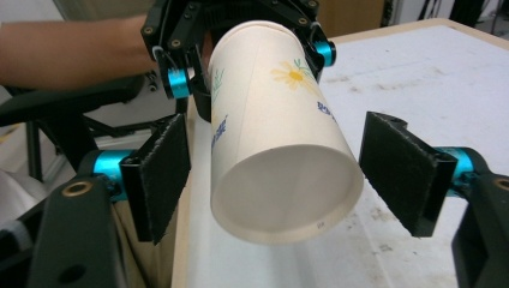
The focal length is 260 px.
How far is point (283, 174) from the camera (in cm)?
8.0
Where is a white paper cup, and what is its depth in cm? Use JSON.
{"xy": [287, 174], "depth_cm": 8.0}
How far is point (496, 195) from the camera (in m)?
0.062
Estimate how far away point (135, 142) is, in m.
1.440
